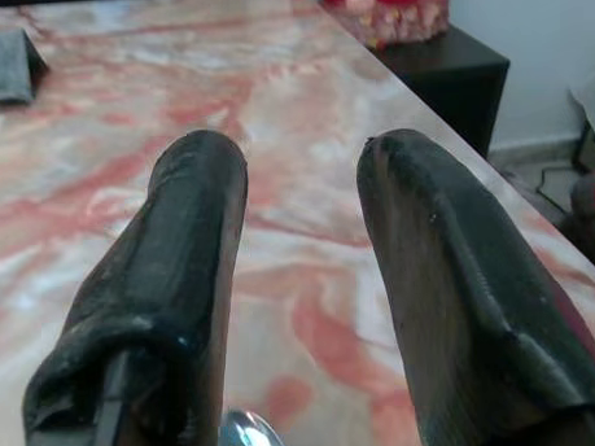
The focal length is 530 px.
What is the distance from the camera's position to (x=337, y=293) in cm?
26.0

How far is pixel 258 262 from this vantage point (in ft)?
0.911

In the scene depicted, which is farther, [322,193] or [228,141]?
[322,193]

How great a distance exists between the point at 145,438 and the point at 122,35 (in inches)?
23.29

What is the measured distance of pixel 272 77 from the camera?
18.92 inches

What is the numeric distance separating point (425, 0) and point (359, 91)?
2.181 feet

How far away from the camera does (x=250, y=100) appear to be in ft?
1.441

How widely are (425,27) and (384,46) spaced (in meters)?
0.095

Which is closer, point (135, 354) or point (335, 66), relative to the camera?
point (135, 354)

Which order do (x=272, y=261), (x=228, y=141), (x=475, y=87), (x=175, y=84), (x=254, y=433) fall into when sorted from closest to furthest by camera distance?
(x=228, y=141) → (x=254, y=433) → (x=272, y=261) → (x=175, y=84) → (x=475, y=87)

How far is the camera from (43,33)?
0.591m

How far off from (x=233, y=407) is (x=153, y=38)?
1.562 feet

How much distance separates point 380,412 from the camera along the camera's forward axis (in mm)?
209

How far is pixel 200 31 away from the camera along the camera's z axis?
58.9 cm

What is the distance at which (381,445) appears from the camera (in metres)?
0.198

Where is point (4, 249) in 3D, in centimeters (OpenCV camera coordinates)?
(-16.3, 1.5, 28.8)

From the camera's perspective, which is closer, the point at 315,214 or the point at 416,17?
the point at 315,214

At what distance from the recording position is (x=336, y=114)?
419mm

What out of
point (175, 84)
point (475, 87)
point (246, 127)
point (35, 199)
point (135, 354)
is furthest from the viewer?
point (475, 87)

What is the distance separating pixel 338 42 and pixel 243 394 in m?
0.440

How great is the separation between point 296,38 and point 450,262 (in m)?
0.549

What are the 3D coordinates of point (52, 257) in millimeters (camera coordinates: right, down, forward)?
(-133, 19, 281)

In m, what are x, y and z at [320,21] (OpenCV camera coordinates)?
(0.027, -0.241, 0.621)
